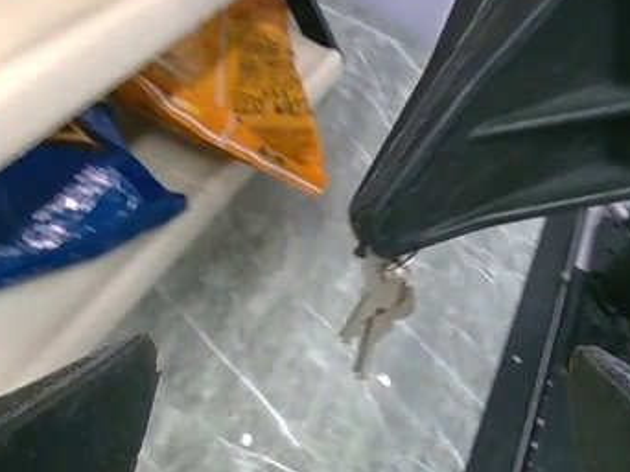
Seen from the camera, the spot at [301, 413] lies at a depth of 0.46 metres.
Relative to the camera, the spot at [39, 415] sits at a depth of 0.11 metres.
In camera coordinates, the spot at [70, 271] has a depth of 0.45 metres.
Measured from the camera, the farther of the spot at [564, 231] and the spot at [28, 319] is the spot at [564, 231].
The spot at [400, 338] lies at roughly 0.52 metres from the camera.
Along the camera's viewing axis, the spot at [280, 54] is 0.56 metres out.
